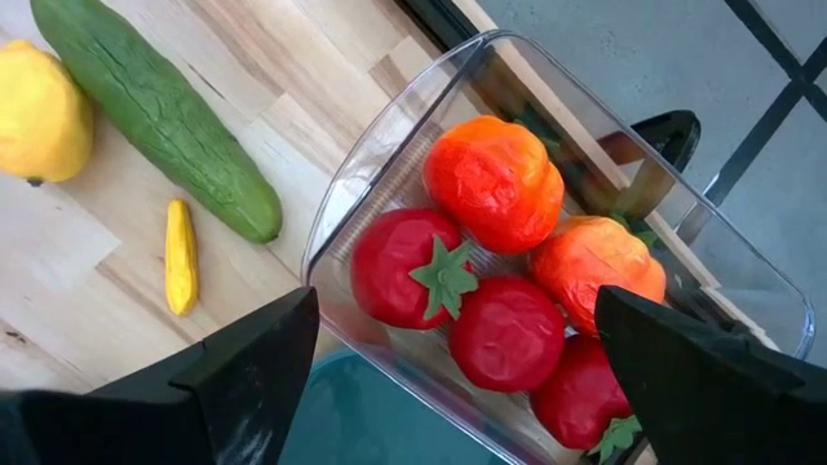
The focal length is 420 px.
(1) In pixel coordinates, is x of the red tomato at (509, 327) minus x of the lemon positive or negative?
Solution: positive
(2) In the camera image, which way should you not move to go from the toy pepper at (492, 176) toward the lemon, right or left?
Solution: right
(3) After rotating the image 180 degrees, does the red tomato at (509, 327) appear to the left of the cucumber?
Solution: yes
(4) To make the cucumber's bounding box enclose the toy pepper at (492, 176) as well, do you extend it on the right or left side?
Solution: right
